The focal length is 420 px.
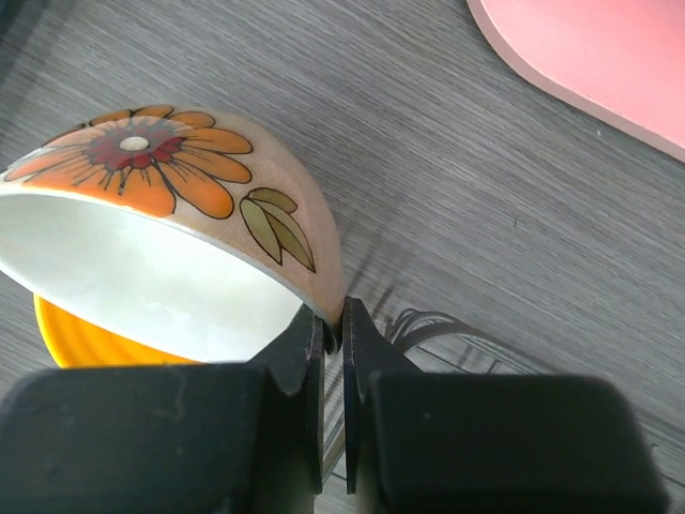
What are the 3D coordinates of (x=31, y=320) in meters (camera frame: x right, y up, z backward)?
(-0.189, -0.039, -0.251)

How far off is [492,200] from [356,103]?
0.314 feet

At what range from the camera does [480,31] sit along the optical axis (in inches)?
9.02

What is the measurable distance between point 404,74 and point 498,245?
11.2cm

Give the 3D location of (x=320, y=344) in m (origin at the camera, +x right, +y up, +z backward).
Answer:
(-0.006, -0.021, -0.103)

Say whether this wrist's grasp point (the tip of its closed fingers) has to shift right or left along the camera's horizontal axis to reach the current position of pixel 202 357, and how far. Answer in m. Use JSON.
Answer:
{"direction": "left", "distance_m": 0.057}

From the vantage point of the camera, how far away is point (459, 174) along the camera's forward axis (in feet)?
0.788

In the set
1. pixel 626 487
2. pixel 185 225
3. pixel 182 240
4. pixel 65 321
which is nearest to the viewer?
pixel 626 487

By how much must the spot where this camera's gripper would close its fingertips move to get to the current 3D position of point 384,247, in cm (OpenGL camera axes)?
(2.7, 2.3, -9.6)

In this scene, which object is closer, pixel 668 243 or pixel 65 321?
pixel 65 321

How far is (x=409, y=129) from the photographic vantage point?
236 mm

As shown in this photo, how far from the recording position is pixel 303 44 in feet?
0.754

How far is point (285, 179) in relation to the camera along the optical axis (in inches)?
4.58

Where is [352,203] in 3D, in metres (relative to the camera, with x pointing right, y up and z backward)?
(0.005, 0.030, -0.242)

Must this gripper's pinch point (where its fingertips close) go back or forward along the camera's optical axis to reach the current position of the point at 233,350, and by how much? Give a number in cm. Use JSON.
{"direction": "forward", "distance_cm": 2.9}

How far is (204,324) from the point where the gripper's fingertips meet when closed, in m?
0.065

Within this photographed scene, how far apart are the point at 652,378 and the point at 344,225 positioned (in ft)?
0.702

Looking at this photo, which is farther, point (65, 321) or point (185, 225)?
point (65, 321)

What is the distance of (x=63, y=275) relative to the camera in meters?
0.151

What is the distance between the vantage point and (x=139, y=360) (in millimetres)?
215

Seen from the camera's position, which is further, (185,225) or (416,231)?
(416,231)

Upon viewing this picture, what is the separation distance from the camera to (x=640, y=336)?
0.254 meters

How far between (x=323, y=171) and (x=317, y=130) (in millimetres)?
23

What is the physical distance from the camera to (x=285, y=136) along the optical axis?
0.776ft

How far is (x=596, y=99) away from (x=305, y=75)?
15.2 centimetres

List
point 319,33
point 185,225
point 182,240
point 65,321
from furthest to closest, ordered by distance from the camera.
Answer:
point 319,33 → point 65,321 → point 182,240 → point 185,225
